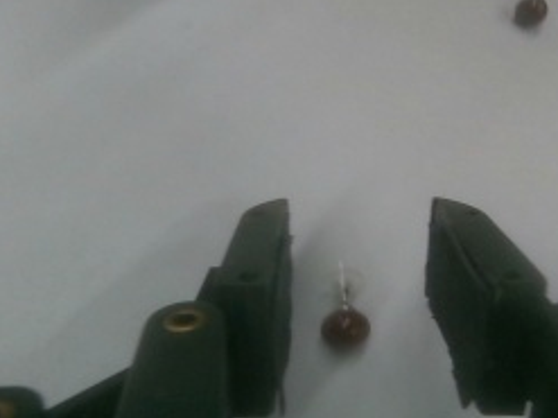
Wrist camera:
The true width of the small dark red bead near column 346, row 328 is 1.1 cm.
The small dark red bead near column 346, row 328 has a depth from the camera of 11.1 cm.
